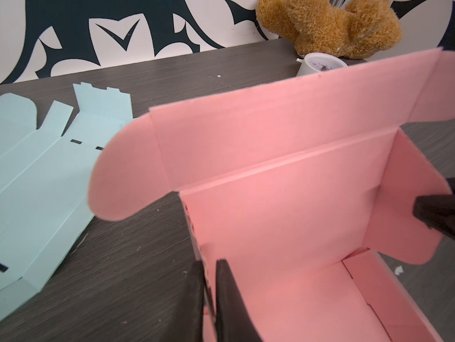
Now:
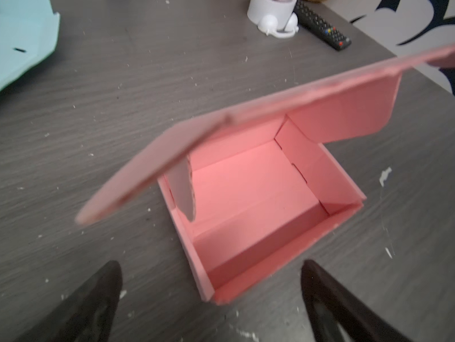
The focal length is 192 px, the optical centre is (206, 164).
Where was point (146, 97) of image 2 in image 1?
hidden
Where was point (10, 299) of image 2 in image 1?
out of view
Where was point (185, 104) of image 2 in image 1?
hidden
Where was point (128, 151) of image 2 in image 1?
hidden
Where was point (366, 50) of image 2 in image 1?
hidden
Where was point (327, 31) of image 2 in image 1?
hidden
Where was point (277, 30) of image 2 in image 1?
hidden
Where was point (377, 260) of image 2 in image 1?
out of view
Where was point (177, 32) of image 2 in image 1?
hidden
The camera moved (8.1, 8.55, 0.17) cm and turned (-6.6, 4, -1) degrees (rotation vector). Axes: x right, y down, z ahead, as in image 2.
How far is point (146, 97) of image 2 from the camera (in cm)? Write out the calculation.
Same point in image 1: hidden, so can't triangulate
Estimated depth ≈ 24.5 cm
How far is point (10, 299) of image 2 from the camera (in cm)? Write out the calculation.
Same point in image 1: out of view, so can't triangulate
Estimated depth ≈ 13.2 cm
